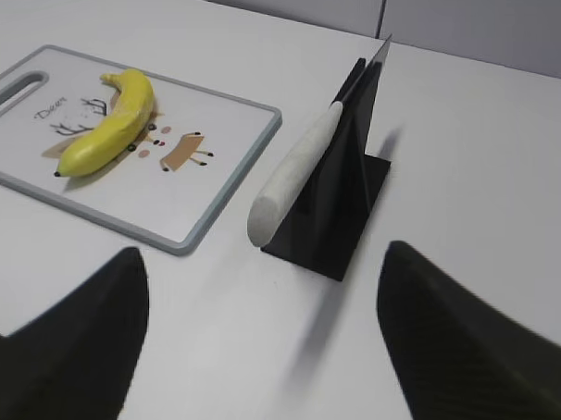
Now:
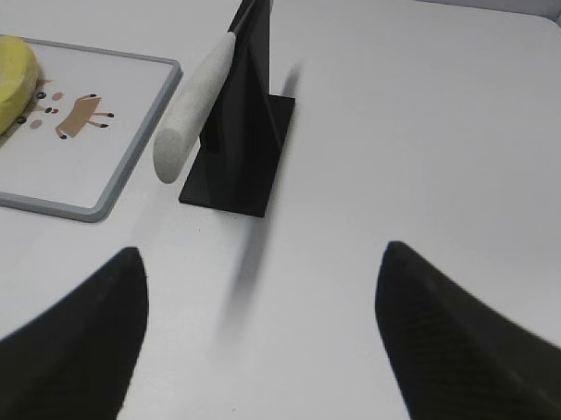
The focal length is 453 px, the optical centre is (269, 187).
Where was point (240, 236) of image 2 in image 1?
[315, 296]
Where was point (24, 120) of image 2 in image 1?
[134, 148]
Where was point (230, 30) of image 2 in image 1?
[337, 98]
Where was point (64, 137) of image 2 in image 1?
[166, 170]
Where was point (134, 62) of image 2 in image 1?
[239, 105]
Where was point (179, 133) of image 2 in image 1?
[276, 203]
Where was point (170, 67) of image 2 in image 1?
[272, 115]
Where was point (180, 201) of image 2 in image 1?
[263, 250]
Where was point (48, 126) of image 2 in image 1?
[154, 157]
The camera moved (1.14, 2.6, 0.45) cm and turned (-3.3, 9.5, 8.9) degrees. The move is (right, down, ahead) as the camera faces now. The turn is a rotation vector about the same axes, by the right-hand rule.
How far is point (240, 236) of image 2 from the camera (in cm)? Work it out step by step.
Match in image 1: (315, 296)
Lens distortion: small
With the camera's turn undone = (315, 296) rotated by (3.3, -9.5, -8.9) degrees = (254, 266)
Shift in y = 266 - 236 = 30 px
Pixels from centre = 266 - 187 = 79 px
Depth = (focal length * move down - pixels from centre * move ahead) / shift = (453 * 2.6 - 79 * 0.45) / 30 = (1177.8 - 35.55) / 30 = 1142.25 / 30 = 38.1 cm
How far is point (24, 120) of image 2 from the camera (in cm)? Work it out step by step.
Match in image 1: (134, 148)
Lens distortion: small
With the camera's turn undone = (134, 148) rotated by (3.3, -9.5, -8.9) degrees = (39, 147)
Shift in y = 147 - 120 = 27 px
Pixels from centre = 147 - 187 = -40 px
Depth = (focal length * move down - pixels from centre * move ahead) / shift = (453 * 2.6 - (-40) * 0.45) / 27 = (1177.8 - (-18)) / 27 = 1195.8 / 27 = 44.3 cm
